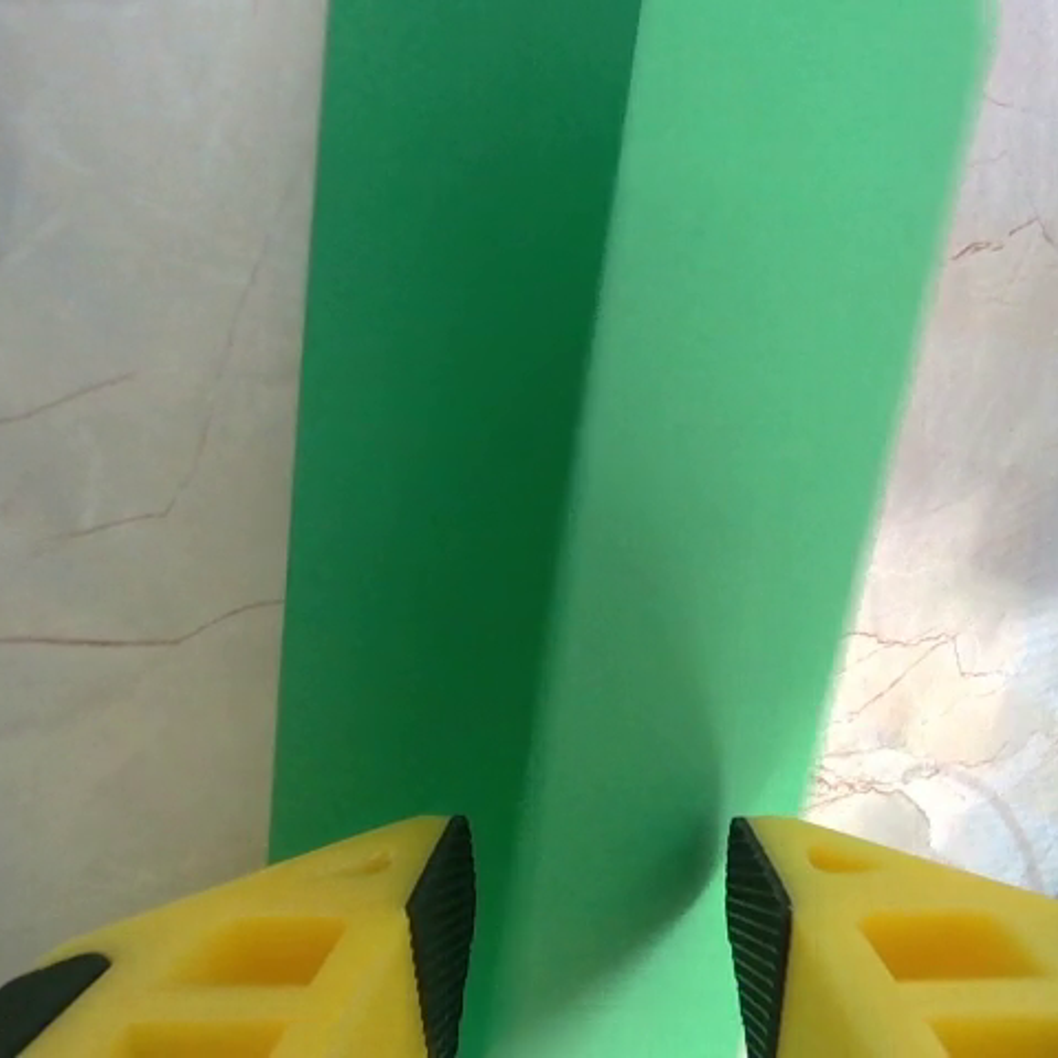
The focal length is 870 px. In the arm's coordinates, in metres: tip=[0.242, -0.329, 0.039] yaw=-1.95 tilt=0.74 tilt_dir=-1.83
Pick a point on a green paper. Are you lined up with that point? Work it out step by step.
Green paper: at (607, 342)
Going straight down, the gripper lands at: (545, 819)
Error right in the picture ≈ 0.011 m
Error up in the picture ≈ 0.053 m
Picture right, in the arm's axes = (cos(yaw), sin(yaw)) = (cos(-1.95), sin(-1.95)) = (-0.370, -0.929)
Picture up, in the arm's axes = (-sin(yaw), cos(yaw)) = (0.929, -0.370)
Move = error right · picture right + error up · picture up = 0.011 · (-0.370, -0.929) + 0.053 · (0.929, -0.370) = (0.045, -0.030) m
Goal = tip + move = (0.242, -0.329) + (0.045, -0.030) = (0.287, -0.359) m
Length of the move = √(0.045² + (-0.030)²) = 0.054 m
Lined up (within 0.02 m)? 0.054 ≥ 0.02, so no
